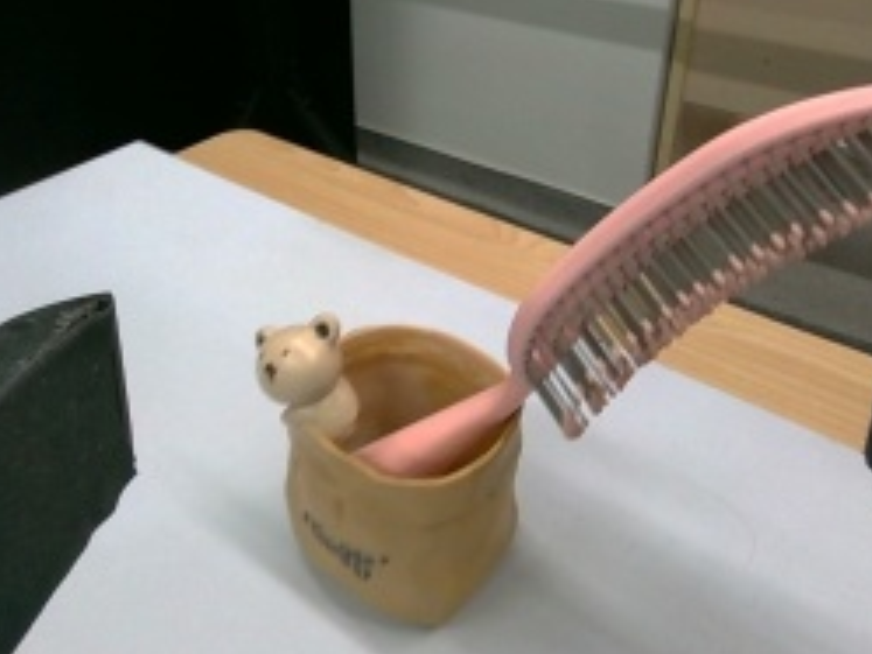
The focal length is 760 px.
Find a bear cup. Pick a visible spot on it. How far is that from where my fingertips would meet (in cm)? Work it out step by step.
Where the fingertips would meet: at (489, 313), depth ≈ 11.2 cm
Bear cup: at (397, 494), depth ≈ 22.2 cm
Forward = object depth − fingertip depth = 22.2 − 11.2 = 11.0 cm
Right of the fingertips ≈ -1.8 cm
Down from the fingertips ≈ 6.0 cm
Straight-line distance = √(forward² + right² + down²) = √(11.0² + (-1.8)² + 6.0²) = 12.7 cm
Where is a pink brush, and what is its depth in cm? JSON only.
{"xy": [723, 246], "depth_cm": 17.4}
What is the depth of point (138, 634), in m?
0.263
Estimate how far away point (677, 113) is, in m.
1.404
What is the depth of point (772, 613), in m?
0.265
